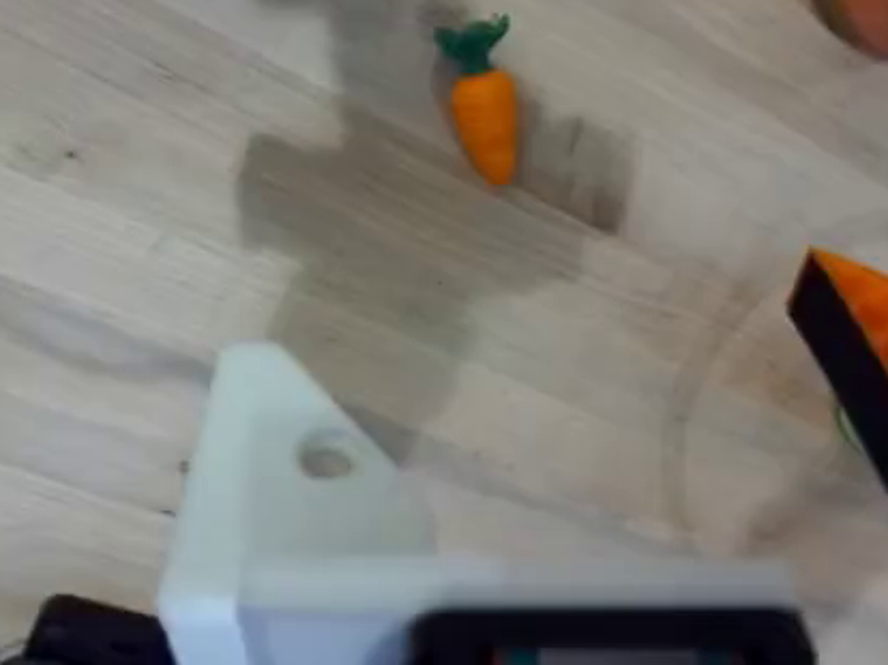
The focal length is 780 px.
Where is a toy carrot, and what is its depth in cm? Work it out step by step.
Location: (483, 89)
Opposite edges: (470, 23), (504, 183)
Size in pixels = sqrt((504 - 470)^2 + (183 - 23)^2) = 164 px
Physical size: about 7.4 cm
Depth = focal length * physical size / size in pixels = 780 * 7.4 / 164 = 35.2 cm
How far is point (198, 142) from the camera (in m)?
0.354
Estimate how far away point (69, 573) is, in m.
0.381
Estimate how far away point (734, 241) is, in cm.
41.3
